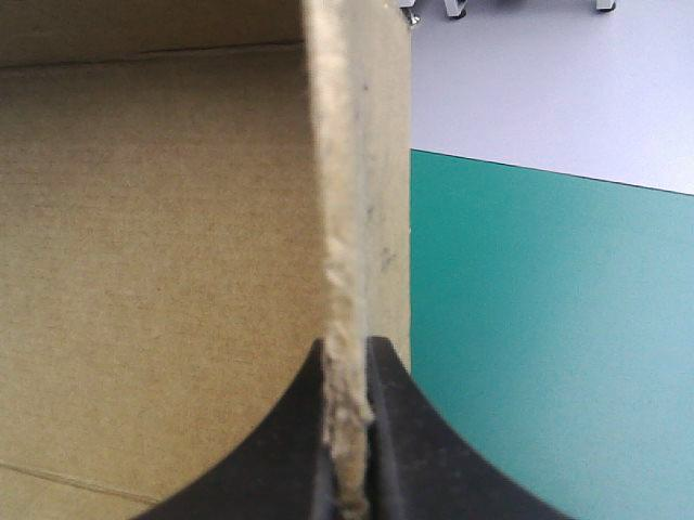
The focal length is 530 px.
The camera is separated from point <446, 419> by 47.0 cm.
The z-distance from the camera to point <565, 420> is 43.2 cm.
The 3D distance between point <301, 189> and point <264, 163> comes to 1.8 cm.
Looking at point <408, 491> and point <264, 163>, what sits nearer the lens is point <408, 491>.
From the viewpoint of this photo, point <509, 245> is 54.8 cm away.
